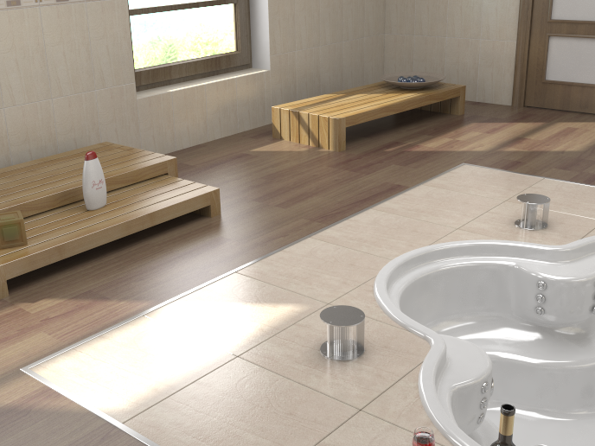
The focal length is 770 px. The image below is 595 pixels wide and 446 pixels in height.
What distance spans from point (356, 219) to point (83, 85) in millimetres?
1849

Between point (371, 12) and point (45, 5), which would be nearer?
point (45, 5)

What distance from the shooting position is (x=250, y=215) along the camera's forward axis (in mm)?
3877

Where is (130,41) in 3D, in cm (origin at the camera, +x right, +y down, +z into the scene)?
(-102, -110, 464)

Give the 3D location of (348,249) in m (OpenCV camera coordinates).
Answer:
(0.22, 0.12, 3.43)

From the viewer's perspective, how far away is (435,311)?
11.2 feet

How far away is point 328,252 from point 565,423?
48.3 inches

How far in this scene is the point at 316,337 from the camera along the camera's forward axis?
2676 millimetres

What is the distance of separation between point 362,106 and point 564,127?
145 centimetres

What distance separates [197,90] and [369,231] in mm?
2049

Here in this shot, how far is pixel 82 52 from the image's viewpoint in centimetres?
439

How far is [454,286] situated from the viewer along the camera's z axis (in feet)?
11.2

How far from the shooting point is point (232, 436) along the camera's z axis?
2.15 m

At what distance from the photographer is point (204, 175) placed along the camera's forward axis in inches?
180

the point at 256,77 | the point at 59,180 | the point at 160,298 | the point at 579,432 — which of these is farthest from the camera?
the point at 256,77

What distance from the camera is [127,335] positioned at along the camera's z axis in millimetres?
2711

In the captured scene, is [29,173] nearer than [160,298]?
No

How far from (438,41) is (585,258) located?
3455 millimetres

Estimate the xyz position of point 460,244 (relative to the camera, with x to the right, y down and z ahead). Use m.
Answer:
(0.72, 0.09, 3.42)

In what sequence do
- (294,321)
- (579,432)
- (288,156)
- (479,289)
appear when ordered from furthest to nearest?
(288,156)
(479,289)
(579,432)
(294,321)

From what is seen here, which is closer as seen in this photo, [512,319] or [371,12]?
[512,319]

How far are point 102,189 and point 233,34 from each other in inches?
93.6

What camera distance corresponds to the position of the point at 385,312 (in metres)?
2.84
